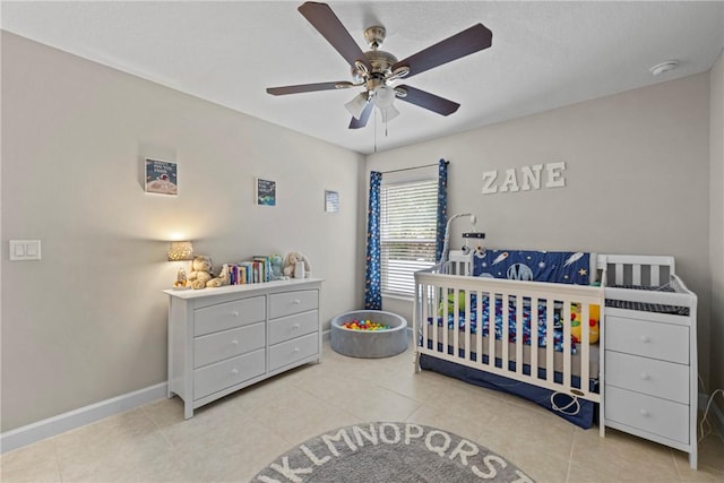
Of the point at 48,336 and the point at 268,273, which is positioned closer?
the point at 48,336

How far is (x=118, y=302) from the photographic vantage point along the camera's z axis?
2.13 metres

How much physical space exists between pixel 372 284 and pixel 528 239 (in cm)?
187

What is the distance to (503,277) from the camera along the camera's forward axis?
9.73 feet

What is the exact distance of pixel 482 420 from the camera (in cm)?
201

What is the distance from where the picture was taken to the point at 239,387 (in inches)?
91.0

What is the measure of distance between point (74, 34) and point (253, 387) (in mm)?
2560

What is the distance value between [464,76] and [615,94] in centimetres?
132

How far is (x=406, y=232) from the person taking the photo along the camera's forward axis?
3850mm

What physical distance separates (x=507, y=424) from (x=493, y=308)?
748 mm

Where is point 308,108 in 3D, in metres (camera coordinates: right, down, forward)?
(-0.47, -1.17, 2.71)

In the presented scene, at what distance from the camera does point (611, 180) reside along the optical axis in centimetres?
250

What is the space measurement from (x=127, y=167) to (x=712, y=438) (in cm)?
409

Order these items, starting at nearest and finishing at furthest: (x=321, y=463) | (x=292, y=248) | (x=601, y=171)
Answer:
(x=321, y=463)
(x=601, y=171)
(x=292, y=248)

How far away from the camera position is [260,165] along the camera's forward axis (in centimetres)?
297

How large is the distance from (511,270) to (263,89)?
2673 mm

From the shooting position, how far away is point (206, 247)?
2.58 metres

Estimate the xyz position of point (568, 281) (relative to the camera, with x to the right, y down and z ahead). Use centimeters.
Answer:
(172, 33, 258)

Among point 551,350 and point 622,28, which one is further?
point 551,350

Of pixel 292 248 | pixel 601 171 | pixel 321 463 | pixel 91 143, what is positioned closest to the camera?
pixel 321 463

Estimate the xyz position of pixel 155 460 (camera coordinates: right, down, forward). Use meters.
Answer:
(-1.10, 1.17, 1.65)

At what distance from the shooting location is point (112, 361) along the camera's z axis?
211 cm
